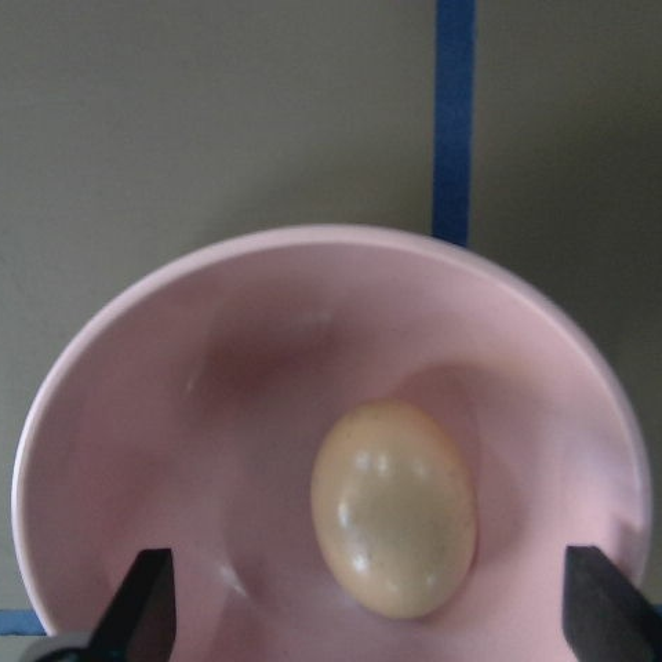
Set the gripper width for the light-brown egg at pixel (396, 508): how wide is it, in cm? 4.2 centimetres
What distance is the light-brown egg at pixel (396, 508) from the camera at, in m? 0.158 metres
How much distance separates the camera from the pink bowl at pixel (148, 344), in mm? 142 millimetres
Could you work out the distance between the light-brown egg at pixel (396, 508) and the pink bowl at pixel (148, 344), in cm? 7.2 centimetres
